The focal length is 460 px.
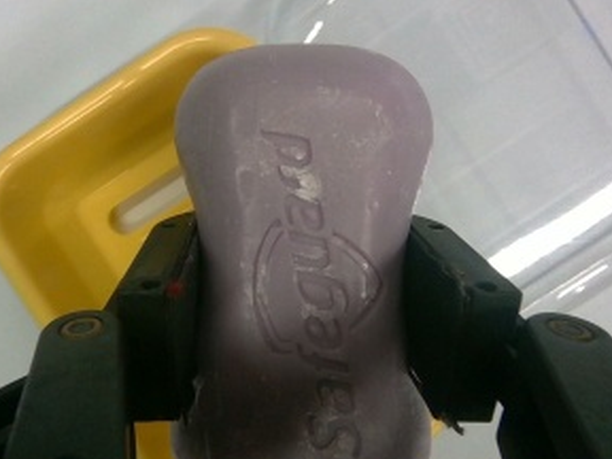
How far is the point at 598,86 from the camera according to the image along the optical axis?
0.161 meters

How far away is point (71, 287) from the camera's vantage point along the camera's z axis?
129 mm

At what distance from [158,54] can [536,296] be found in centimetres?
14.2

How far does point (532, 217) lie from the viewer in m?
0.162

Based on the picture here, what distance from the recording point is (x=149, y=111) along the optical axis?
0.424ft

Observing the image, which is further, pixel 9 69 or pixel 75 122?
pixel 9 69

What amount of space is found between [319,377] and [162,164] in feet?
0.320

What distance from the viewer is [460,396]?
0.072 m

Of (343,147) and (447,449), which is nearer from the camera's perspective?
(343,147)

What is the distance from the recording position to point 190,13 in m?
0.148

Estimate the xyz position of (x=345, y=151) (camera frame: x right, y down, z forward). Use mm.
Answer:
(5, -11, 68)

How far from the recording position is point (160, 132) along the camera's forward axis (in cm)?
14.0

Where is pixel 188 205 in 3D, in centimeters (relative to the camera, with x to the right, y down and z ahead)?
(-3.8, -0.8, 14.4)

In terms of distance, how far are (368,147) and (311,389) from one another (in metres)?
0.037

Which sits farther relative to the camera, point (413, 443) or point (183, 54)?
point (183, 54)

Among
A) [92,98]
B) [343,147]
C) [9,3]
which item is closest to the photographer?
[343,147]

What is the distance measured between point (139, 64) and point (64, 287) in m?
0.066

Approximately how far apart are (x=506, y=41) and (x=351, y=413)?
13.7cm

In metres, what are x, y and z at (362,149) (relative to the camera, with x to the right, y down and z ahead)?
(0.008, -0.012, 0.069)

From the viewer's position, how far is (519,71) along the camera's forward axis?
0.519 feet

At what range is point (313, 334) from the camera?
6.9cm

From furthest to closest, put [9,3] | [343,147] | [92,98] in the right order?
[9,3] > [92,98] > [343,147]
